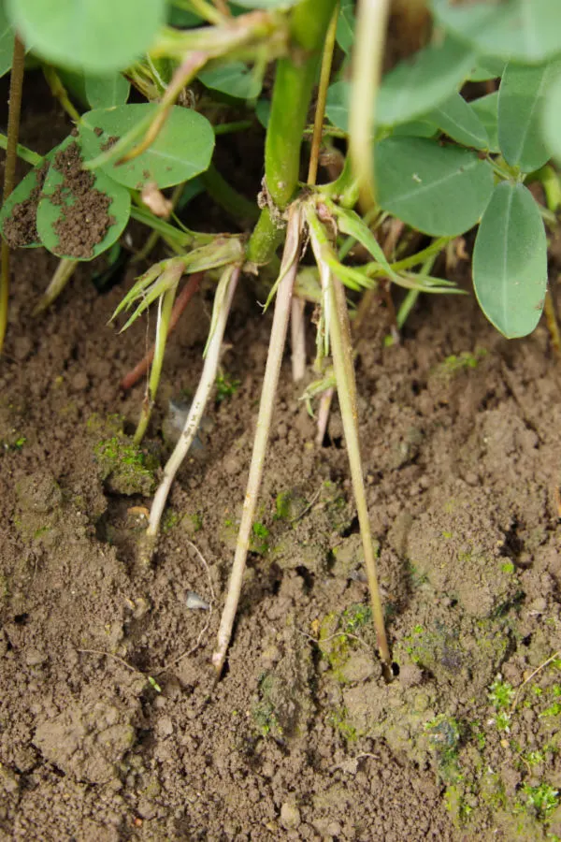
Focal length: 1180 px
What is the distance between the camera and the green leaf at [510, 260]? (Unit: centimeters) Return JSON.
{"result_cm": 23.0}
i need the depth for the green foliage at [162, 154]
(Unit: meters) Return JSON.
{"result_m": 0.228}
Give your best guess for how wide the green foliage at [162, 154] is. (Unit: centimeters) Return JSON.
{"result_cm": 1.6}
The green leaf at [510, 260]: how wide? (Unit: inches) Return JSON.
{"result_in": 0.6}
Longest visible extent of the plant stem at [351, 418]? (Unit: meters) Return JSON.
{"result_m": 0.092}
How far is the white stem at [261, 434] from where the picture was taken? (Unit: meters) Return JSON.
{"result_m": 0.235}
